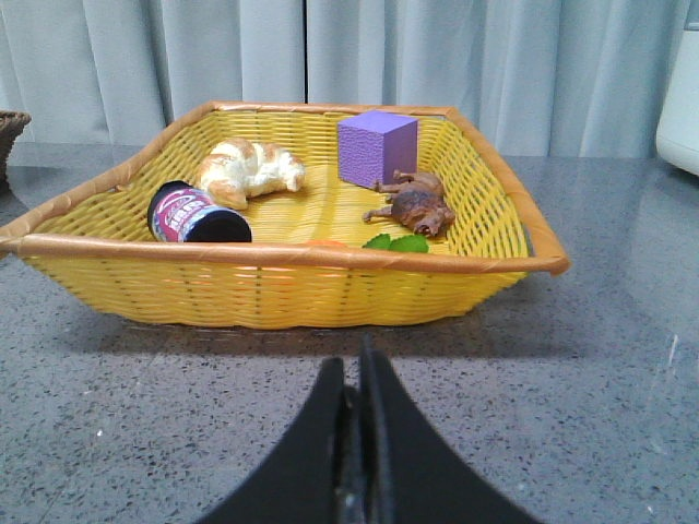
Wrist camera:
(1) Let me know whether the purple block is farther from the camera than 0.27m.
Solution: Yes.
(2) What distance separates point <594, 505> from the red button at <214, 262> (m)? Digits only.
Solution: Red button not found.
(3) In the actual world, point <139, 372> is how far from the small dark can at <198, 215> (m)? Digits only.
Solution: 0.106
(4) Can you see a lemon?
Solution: No.
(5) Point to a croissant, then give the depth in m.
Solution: <250, 166>, 0.495m
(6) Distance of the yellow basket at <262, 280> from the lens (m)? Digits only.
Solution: 0.269
